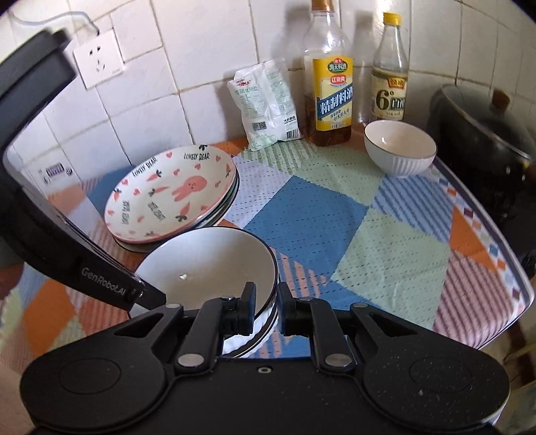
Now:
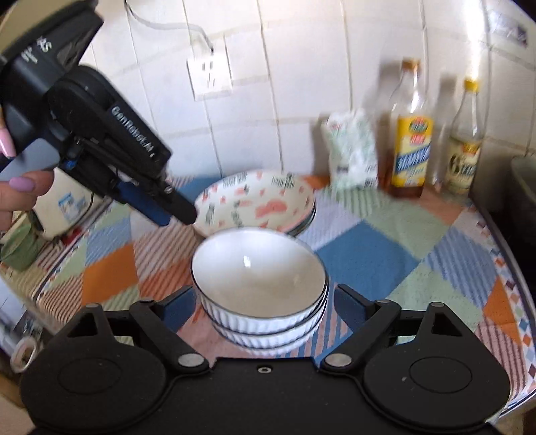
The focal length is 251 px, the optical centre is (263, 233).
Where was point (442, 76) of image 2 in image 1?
[356, 13]
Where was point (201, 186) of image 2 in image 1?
[111, 184]
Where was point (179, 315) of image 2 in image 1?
on the gripper
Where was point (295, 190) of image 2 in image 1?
[211, 161]
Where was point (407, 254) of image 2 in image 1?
[352, 202]
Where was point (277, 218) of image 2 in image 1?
[199, 195]
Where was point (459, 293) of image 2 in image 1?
[419, 232]
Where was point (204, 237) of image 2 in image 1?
[126, 242]
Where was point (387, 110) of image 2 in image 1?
[300, 55]
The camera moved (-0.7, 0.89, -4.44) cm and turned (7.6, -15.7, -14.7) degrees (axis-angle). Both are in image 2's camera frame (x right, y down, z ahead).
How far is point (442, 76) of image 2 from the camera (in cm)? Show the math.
In image 1: (356, 13)
Lens distortion: too large to triangulate
Estimated depth ≈ 30.0 cm
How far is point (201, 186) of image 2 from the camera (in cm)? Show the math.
In image 1: (111, 184)
Lens distortion: too large to triangulate
Estimated depth ≈ 55.6 cm
